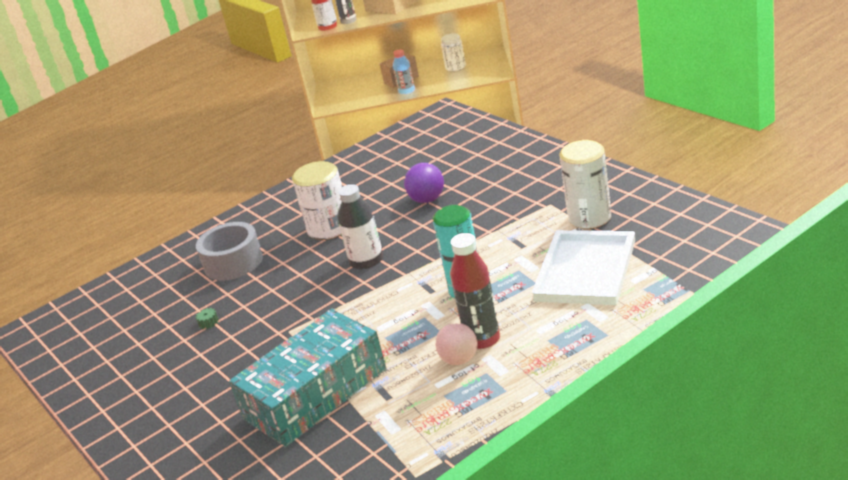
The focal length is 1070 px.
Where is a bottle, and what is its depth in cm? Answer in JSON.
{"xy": [474, 292], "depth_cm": 139.4}
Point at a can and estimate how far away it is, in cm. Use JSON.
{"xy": [319, 199], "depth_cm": 171.1}
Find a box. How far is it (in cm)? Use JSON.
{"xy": [308, 376], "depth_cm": 135.5}
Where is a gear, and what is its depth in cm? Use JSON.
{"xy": [207, 318], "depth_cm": 159.7}
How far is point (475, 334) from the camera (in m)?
1.431
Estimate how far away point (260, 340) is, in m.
1.555
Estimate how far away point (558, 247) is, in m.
1.607
